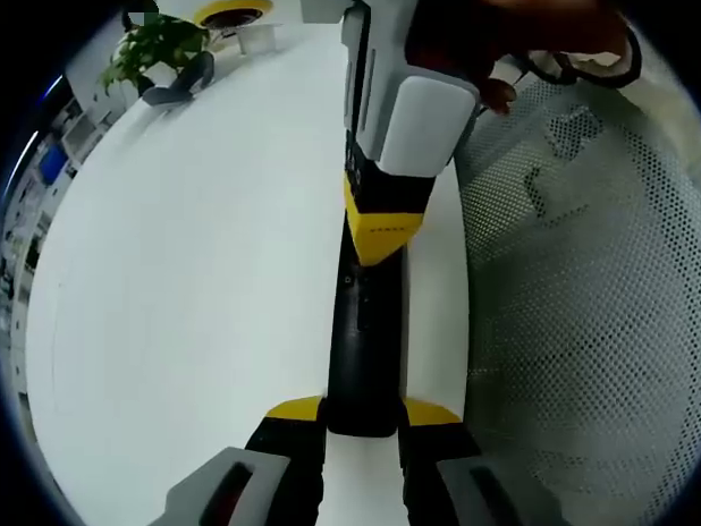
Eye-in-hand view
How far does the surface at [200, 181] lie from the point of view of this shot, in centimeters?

The camera is 19.8 cm from the surface at [200, 181].

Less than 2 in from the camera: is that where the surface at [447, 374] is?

No

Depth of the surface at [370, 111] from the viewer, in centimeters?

About 5.5 cm from the camera.

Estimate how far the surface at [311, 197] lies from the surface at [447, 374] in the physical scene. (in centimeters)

That's roughly 15.5 cm.

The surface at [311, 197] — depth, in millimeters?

The depth is 178 mm.

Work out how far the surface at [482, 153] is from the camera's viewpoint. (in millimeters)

The camera is 170 mm from the surface at [482, 153].

